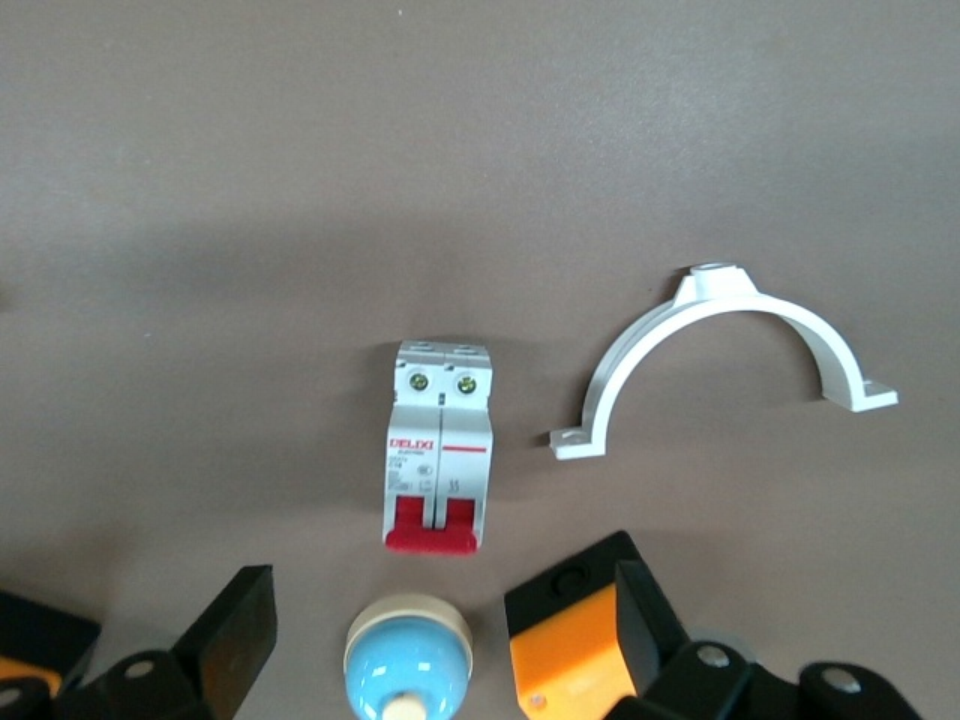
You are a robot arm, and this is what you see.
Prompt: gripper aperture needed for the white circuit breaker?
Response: Approximately 3.5 cm.

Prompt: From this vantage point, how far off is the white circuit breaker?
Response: Approximately 19.4 cm.

